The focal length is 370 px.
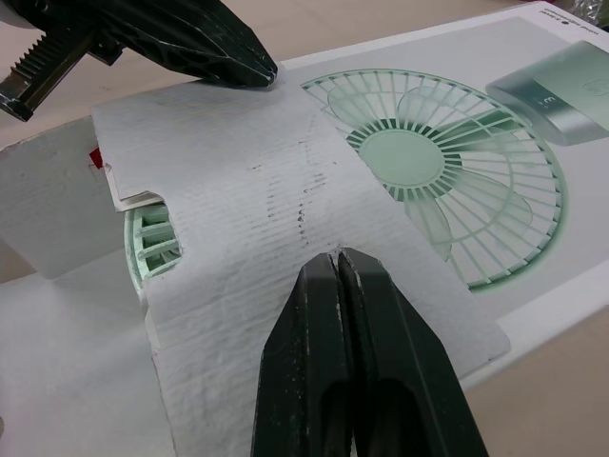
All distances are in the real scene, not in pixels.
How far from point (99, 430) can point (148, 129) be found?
13.2cm

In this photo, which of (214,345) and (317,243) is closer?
(214,345)

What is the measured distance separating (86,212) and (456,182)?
0.170 m

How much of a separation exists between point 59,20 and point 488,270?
0.177m

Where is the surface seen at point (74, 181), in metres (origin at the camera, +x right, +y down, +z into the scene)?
(-0.106, -0.021, 0.170)

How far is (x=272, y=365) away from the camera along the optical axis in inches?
2.51

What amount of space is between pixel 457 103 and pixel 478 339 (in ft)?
0.307

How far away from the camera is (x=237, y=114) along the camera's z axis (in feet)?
0.449

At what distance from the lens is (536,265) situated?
0.336 feet

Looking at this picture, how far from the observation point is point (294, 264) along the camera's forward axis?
0.351 ft

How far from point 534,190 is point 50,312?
22.6 cm

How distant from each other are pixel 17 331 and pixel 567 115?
0.266 m

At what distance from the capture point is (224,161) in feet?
0.406

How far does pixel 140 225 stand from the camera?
11.5cm

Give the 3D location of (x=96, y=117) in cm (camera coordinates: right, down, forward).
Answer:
(-7.7, -4.1, 13.7)

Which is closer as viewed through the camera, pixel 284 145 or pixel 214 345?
pixel 214 345

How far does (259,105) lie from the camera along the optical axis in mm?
141

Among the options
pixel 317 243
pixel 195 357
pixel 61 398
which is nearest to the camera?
pixel 195 357

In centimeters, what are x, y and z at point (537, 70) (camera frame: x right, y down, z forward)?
(9.8, -6.7, 15.8)

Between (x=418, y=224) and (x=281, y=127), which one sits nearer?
(x=418, y=224)

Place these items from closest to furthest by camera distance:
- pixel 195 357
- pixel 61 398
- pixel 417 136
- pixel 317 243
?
pixel 195 357
pixel 317 243
pixel 417 136
pixel 61 398

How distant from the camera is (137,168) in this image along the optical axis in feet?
0.403

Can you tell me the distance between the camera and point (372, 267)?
3.31 inches
